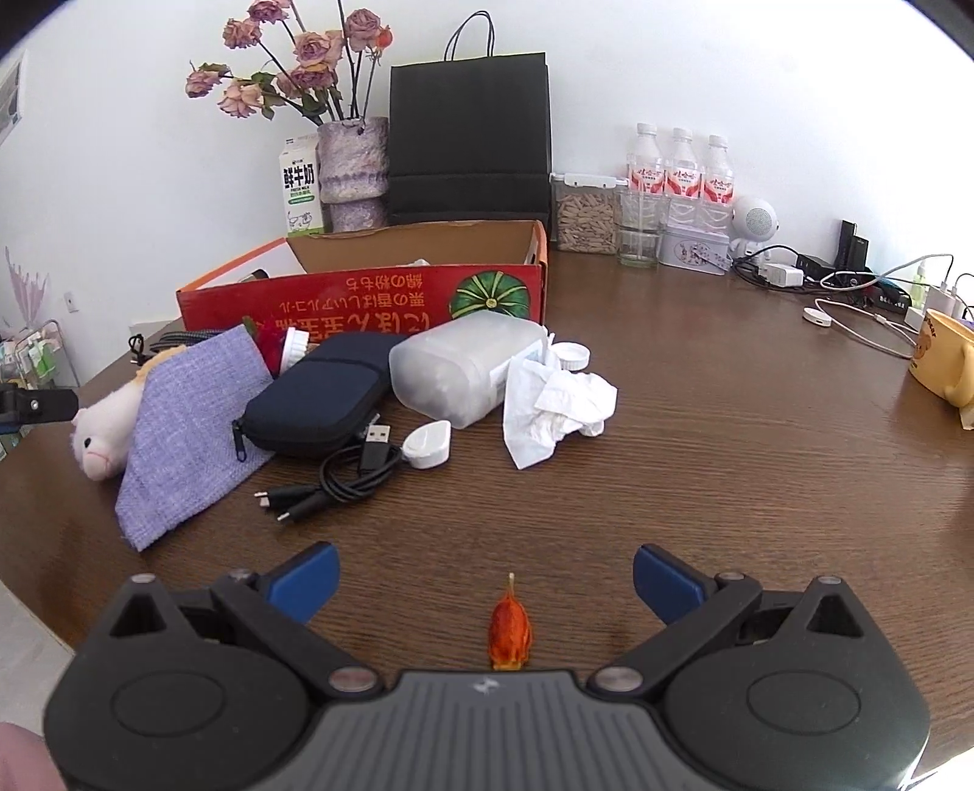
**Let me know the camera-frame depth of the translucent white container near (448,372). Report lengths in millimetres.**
245

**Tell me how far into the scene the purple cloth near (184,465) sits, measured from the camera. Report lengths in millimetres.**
206

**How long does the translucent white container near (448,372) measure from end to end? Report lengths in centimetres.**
10.0

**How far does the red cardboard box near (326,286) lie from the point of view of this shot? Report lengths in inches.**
12.6

